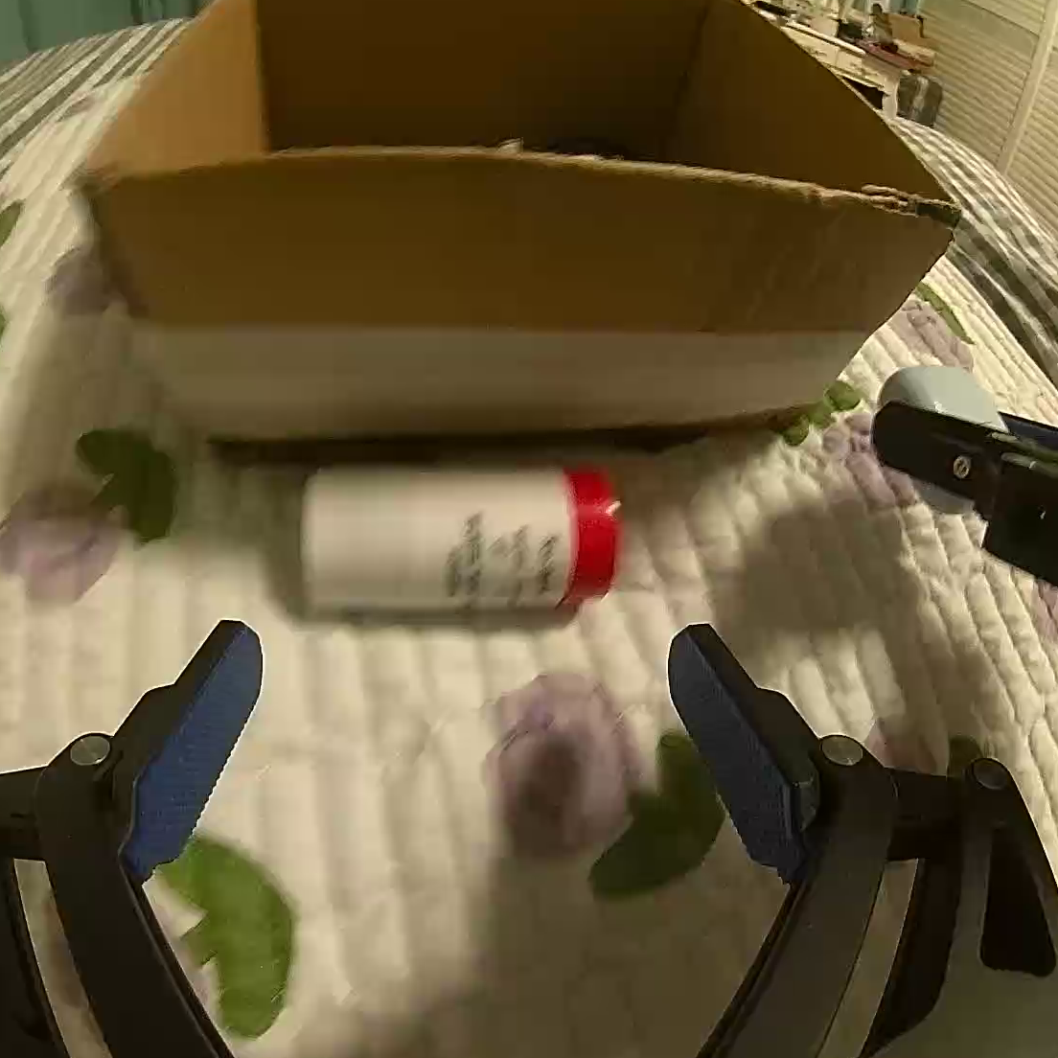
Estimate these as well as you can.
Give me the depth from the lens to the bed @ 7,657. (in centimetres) It's about 11.1 cm away.
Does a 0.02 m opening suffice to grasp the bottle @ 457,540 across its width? nope
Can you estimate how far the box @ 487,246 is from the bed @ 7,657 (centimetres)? Roughly 15.2 cm.
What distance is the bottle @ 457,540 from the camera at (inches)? It's about 5.3 in away.
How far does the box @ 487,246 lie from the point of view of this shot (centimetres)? 10.8 cm or so.
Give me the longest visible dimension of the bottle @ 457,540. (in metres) It's 0.077 m long.
